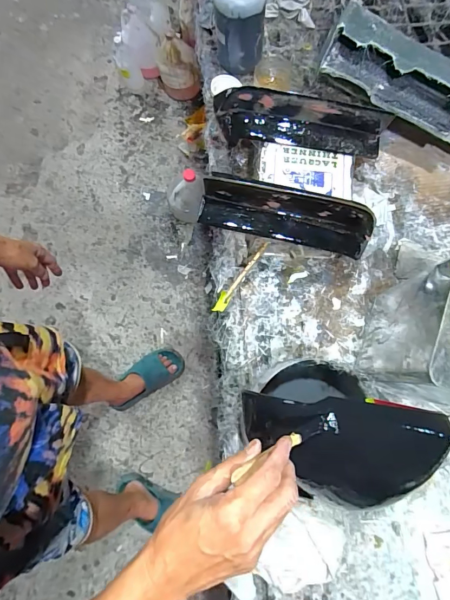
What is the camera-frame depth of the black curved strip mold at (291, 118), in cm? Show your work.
Edges: (213, 104), (391, 120)
Actual span across the view: about 28.3 cm
Span in the image = sqrt((391 - 213)^2 + (120 - 104)^2) = 179 px
Focal length: about 370 px
Depth = focal length * actual span / span in the image = 370 * 28.3 / 179 = 58.5 cm
